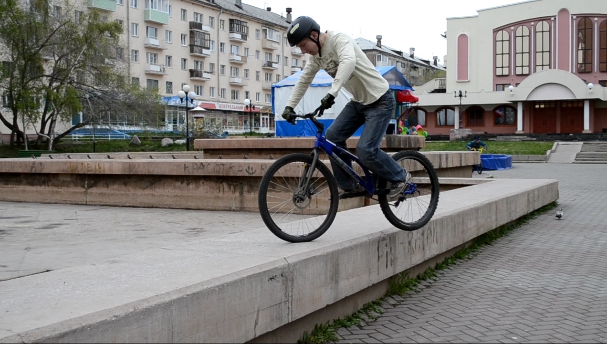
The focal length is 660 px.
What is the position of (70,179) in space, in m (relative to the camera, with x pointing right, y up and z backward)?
(-4.39, -0.14, -12.43)

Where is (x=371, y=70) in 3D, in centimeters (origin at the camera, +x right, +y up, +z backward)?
(55, 83, -541)

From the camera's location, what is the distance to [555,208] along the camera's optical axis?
11898 millimetres

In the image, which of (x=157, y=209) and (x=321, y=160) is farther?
(x=157, y=209)

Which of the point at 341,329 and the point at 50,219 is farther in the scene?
the point at 50,219

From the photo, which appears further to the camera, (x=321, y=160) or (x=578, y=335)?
(x=321, y=160)

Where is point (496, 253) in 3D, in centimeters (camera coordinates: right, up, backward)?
(212, -90, -728)

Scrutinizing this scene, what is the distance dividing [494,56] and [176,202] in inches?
2615

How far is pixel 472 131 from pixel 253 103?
26.2 metres

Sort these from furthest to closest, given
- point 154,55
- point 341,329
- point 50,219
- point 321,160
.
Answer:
1. point 154,55
2. point 50,219
3. point 321,160
4. point 341,329

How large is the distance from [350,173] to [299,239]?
0.78m

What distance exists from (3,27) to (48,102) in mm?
5001

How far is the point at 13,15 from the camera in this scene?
3891 cm

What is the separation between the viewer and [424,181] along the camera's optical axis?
6121 millimetres

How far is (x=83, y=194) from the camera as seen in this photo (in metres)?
12.3

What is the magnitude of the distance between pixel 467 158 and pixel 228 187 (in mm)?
6570

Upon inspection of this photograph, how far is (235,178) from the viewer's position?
10.8 metres

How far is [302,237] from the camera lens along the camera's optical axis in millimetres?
4988

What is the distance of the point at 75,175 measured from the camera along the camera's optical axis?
12.4 metres

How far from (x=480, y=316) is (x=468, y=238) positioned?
238 cm

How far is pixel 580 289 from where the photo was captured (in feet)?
18.4

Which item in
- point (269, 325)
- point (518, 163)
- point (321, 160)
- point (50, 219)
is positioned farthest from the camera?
point (518, 163)

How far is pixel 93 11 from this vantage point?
41125mm
